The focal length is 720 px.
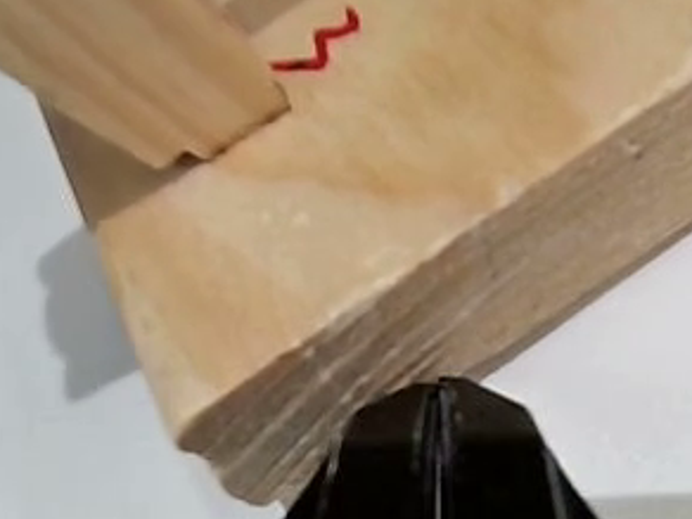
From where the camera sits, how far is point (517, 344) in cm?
10.3

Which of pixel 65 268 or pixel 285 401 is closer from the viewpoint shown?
pixel 285 401

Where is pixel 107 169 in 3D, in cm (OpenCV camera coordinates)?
(-3.4, -1.2, 11.2)

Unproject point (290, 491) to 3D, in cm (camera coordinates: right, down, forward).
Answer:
(-0.8, 3.3, 10.1)

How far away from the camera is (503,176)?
85 millimetres

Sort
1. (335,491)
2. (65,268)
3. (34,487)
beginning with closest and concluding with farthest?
(335,491) → (34,487) → (65,268)

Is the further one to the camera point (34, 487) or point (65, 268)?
point (65, 268)

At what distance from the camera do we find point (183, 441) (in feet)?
0.280

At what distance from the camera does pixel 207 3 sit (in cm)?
9.2

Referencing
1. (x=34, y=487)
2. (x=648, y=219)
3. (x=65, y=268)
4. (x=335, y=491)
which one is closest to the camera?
(x=335, y=491)

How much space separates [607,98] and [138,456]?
90 millimetres

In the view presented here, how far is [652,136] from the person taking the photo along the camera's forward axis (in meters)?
0.087

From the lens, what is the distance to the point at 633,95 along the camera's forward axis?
8.4cm

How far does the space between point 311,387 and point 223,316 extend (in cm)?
1.4

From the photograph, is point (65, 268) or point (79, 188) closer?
point (79, 188)

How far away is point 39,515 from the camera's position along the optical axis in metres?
0.124

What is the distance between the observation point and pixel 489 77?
9.4cm

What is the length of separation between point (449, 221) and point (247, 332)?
27 mm

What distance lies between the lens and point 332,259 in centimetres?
8.9

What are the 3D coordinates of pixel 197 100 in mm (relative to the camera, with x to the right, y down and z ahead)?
(-18, -20, 98)

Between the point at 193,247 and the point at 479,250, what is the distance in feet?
0.122

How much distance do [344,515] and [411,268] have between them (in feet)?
0.096

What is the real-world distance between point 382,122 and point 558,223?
0.026m
